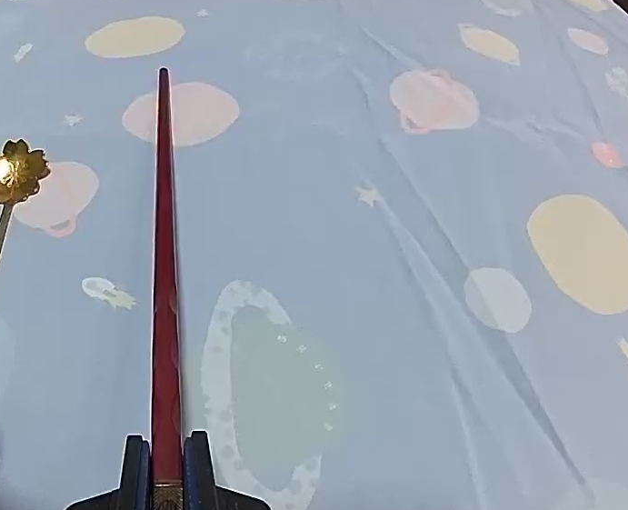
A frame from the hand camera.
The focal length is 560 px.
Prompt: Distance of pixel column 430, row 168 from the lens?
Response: 8.4 in

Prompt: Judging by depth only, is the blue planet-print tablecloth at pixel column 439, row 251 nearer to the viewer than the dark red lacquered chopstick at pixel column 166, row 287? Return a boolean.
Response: false

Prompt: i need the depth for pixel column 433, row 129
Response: 9.0 in

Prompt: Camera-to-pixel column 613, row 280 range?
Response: 7.3 in

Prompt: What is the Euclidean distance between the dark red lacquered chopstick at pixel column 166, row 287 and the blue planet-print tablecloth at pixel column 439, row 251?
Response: 3.5 in

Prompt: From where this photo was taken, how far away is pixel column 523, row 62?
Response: 11.0 in

